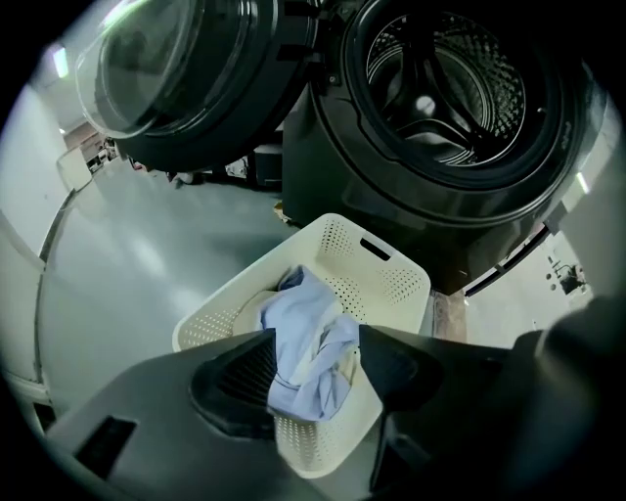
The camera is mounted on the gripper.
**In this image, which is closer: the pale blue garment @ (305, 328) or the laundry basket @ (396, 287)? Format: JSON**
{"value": "pale blue garment"}

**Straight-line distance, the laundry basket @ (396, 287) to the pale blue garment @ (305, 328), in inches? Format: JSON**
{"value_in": 8.5}

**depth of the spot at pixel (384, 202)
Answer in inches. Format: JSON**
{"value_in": 11.1}

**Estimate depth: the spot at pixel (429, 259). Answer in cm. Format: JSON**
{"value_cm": 32.0}

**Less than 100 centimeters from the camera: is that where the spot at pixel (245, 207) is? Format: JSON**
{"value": true}

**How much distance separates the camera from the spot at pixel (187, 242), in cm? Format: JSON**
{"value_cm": 39.7}

